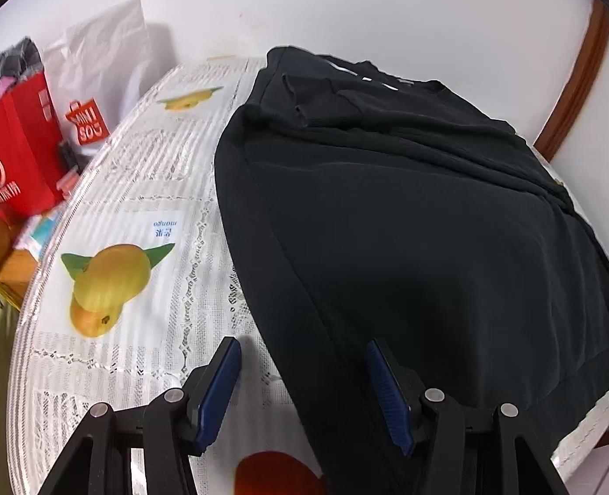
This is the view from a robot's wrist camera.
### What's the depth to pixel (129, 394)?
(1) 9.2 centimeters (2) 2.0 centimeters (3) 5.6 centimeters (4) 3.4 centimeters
(1)

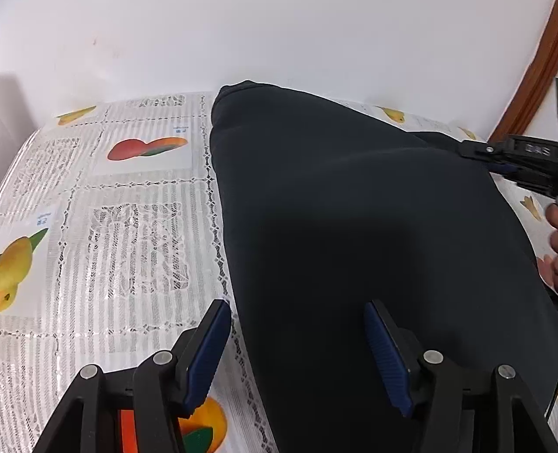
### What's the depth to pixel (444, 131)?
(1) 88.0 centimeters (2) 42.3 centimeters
(2)

